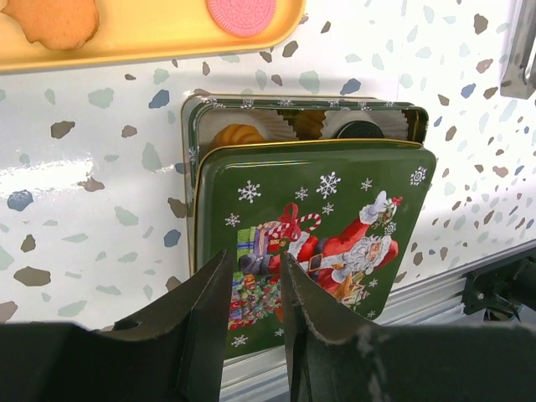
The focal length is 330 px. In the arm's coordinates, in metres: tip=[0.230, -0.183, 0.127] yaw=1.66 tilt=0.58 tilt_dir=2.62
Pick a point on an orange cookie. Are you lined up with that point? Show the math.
Orange cookie: pixel (62, 24)
Going straight down, the gripper lands at: (229, 217)
Gap right in the picture ~ -0.073 m
Gap up in the picture ~ 0.101 m
Picture right, in the arm's axes = (cos(yaw), sin(yaw)) = (cos(1.66), sin(1.66)) = (-0.089, 0.996)
Picture up, in the arm's axes = (-sin(yaw), cos(yaw)) = (-0.996, -0.089)
Move = gap right * picture right + gap up * picture up = -0.073 * (-0.089, 0.996) + 0.101 * (-0.996, -0.089) = (-0.094, -0.082) m
Goal = tip + move = (0.230, -0.183) + (-0.094, -0.082) = (0.136, -0.265) m
Distance to move = sqrt((-0.094)**2 + (-0.082)**2) = 0.125 m
Lined up (within 0.02 m)? 0.125 >= 0.02, so no
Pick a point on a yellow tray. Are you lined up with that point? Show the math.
Yellow tray: pixel (140, 29)
Going straight down, the gripper lands at: (229, 217)
Gap right in the picture ~ -0.035 m
Gap up in the picture ~ 0.103 m
Picture right, in the arm's axes = (cos(yaw), sin(yaw)) = (cos(1.66), sin(1.66)) = (-0.089, 0.996)
Picture up, in the arm's axes = (-sin(yaw), cos(yaw)) = (-0.996, -0.089)
Move = gap right * picture right + gap up * picture up = -0.035 * (-0.089, 0.996) + 0.103 * (-0.996, -0.089) = (-0.099, -0.044) m
Goal = tip + move = (0.230, -0.183) + (-0.099, -0.044) = (0.131, -0.227) m
Distance to move = sqrt((-0.099)**2 + (-0.044)**2) = 0.108 m
Lined up (within 0.02 m)? 0.108 >= 0.02, so no
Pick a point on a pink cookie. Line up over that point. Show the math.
Pink cookie: pixel (243, 18)
Going straight down, the gripper lands at: (229, 217)
Gap right in the picture ~ 0.027 m
Gap up in the picture ~ 0.111 m
Picture right, in the arm's axes = (cos(yaw), sin(yaw)) = (cos(1.66), sin(1.66)) = (-0.089, 0.996)
Picture up, in the arm's axes = (-sin(yaw), cos(yaw)) = (-0.996, -0.089)
Move = gap right * picture right + gap up * picture up = 0.027 * (-0.089, 0.996) + 0.111 * (-0.996, -0.089) = (-0.113, 0.017) m
Goal = tip + move = (0.230, -0.183) + (-0.113, 0.017) = (0.117, -0.166) m
Distance to move = sqrt((-0.113)**2 + 0.017**2) = 0.114 m
Already lined up (within 0.02 m)? 0.114 >= 0.02, so no
